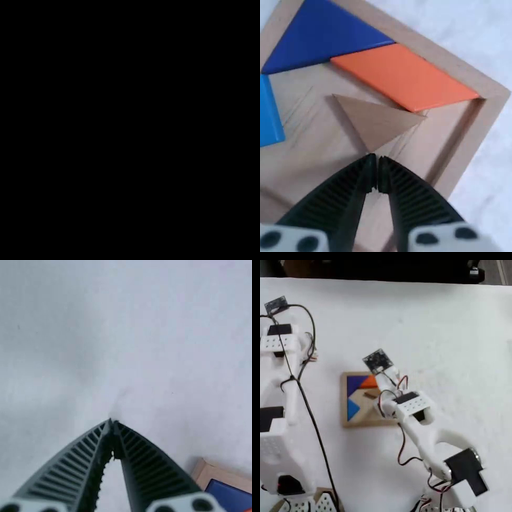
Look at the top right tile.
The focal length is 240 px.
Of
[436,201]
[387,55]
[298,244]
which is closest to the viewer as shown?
[298,244]

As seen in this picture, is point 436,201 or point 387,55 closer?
point 436,201

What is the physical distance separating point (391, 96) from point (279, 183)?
0.070 metres

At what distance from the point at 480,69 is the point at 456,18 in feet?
0.095

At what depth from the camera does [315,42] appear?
0.113 metres

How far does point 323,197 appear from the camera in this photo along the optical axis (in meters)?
0.092

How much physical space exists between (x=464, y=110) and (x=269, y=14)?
11.0cm

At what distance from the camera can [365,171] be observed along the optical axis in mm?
109

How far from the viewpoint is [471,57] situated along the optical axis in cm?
12.3

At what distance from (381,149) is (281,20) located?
79 mm

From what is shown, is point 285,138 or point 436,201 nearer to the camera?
point 436,201

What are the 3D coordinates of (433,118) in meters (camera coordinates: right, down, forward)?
(0.024, -0.004, 0.121)

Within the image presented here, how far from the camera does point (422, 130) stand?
12.1 centimetres

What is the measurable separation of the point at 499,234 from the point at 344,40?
12.6cm

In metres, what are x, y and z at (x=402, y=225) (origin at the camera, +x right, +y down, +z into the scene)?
(0.006, 0.034, 0.081)

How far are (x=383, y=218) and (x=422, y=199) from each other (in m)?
0.038

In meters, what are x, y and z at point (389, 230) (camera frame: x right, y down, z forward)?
(0.002, 0.053, 0.121)

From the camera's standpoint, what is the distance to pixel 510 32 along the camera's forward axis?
12.3cm

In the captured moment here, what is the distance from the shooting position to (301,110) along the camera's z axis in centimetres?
11.9

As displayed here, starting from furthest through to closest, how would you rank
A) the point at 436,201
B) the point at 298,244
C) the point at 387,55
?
the point at 387,55
the point at 436,201
the point at 298,244

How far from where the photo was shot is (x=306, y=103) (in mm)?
119

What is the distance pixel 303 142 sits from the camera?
119 millimetres
